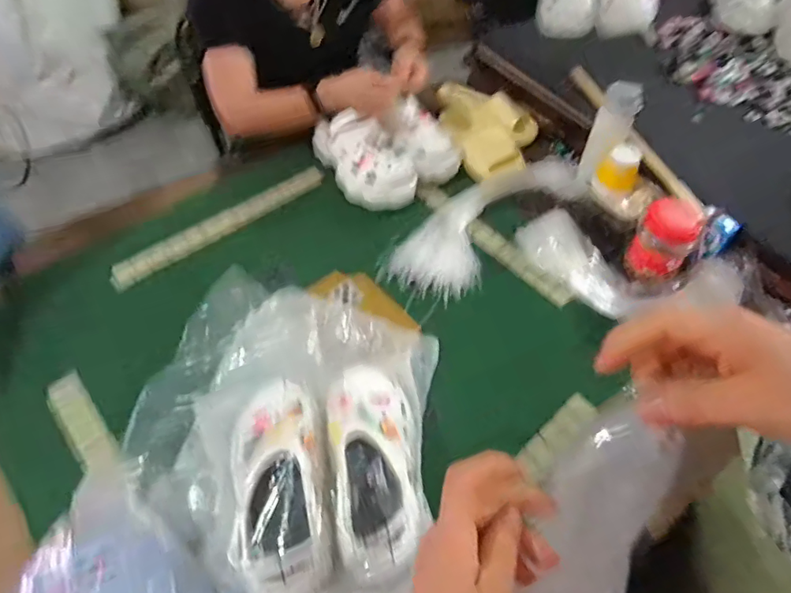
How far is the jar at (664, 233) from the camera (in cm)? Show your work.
Opposite edges: (684, 199), (643, 280)
True size ≈ 16.0 cm
Apparent size = sqrt((684 - 643)^2 + (280 - 199)^2) = 91 px
Focal length ≈ 510 px
Depth = focal length * true size / apparent size = 510 * 16.0 / 91 = 89.7 cm
